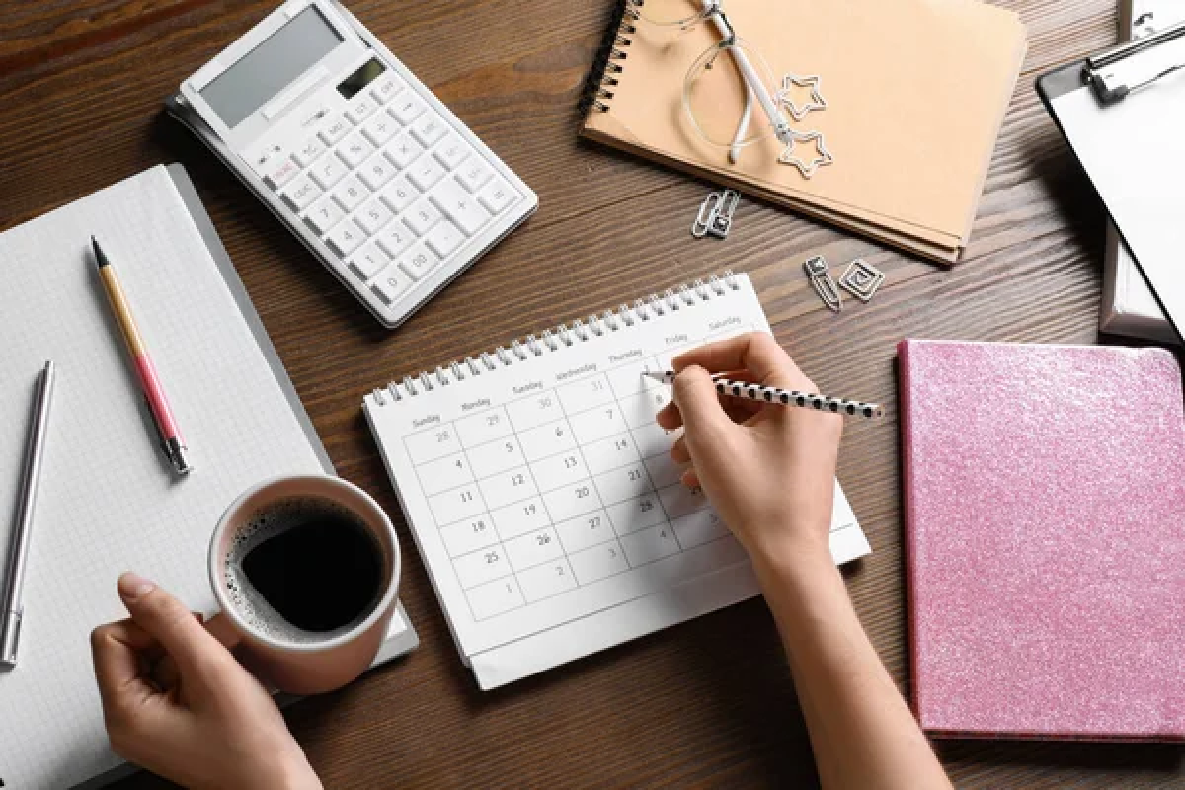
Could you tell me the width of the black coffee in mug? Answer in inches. around 2.8in
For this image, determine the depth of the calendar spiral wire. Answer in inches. around 35.1in
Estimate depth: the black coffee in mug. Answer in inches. around 30.4in
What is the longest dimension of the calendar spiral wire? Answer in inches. around 7.9in
